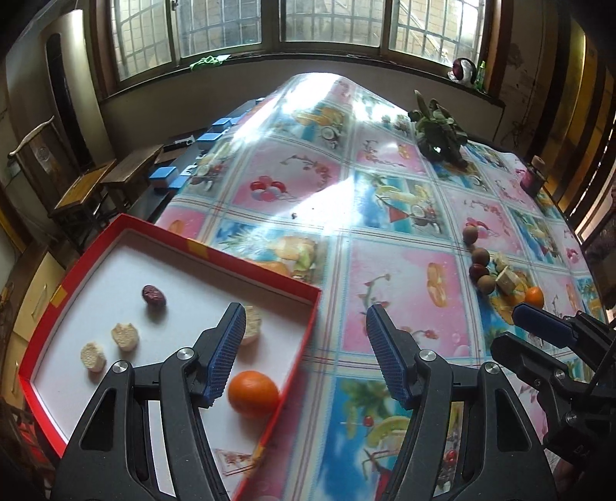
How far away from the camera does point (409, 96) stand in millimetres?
978

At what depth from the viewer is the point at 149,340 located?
0.539ft

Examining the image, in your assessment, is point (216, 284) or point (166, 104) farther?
point (166, 104)

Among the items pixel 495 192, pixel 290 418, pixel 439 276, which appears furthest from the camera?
pixel 495 192

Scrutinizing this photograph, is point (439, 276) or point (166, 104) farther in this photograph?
point (166, 104)

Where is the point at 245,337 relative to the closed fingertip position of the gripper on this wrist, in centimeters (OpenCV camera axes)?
(-4.4, 2.9, 3.5)

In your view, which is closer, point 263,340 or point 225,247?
point 263,340

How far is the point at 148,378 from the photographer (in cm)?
6.3

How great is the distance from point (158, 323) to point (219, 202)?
0.162 meters

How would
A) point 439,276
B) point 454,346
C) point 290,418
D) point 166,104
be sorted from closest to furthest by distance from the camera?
point 290,418 → point 454,346 → point 439,276 → point 166,104

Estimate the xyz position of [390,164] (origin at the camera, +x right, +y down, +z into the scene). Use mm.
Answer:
(143, -146, 362)

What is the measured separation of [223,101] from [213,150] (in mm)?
1126

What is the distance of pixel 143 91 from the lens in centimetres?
101.6

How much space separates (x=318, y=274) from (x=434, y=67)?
142.1cm

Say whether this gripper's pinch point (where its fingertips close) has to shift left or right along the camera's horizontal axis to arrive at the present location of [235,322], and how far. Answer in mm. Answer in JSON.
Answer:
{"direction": "left", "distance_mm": 31}

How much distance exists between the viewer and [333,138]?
362 mm

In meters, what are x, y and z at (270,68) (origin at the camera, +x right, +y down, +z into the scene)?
(-0.185, -0.967, 0.964)

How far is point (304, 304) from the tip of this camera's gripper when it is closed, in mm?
75

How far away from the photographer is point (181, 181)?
0.301 m

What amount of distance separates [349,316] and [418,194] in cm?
22.1

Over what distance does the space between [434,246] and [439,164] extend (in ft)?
0.766

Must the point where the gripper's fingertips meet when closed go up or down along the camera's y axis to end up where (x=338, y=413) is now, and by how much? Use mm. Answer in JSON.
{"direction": "down", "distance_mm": 87}

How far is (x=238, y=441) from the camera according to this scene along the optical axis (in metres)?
0.125

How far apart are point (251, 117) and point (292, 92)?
12.0 centimetres

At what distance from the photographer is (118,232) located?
22.9 cm

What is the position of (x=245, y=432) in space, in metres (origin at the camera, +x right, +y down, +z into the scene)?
(-0.043, 0.130, 0.130)

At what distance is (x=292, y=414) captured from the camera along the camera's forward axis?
14.7cm
